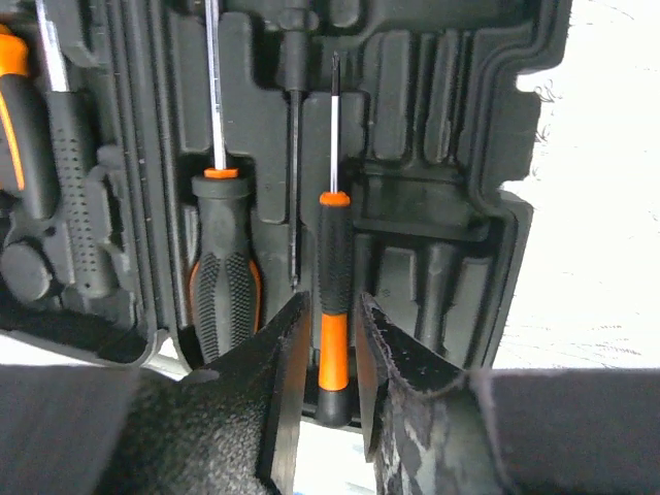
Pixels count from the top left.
Q1. sideways move needed to align with the orange-and-black handle @ (x=28, y=175), in mm? Use signs: + is right.
A1. -153

Q2. So is the longer screwdriver @ (x=72, y=136) left of the fingers, or right of them?
A2. left

Q3. How far ahead of the fingertips is the longer screwdriver @ (x=72, y=136), measured along the gripper's pointing direction, in mm?
A3. 83

Q4. What's the distance between the gripper's fingertips and the small screwdriver @ (x=333, y=242), in mm?
A4. 22

Q5. The orange-and-black handle @ (x=28, y=175) is how far from the camera, in mm?
A5. 200

